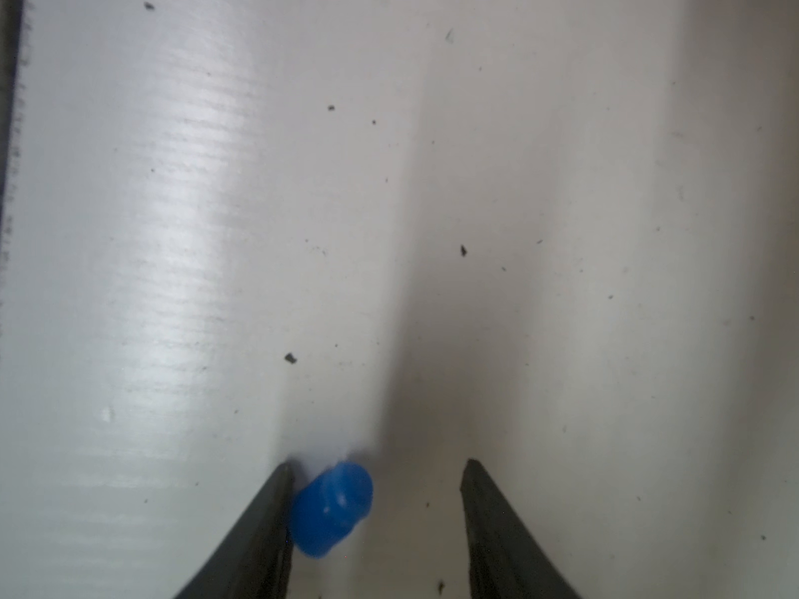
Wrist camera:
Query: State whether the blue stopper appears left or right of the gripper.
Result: left
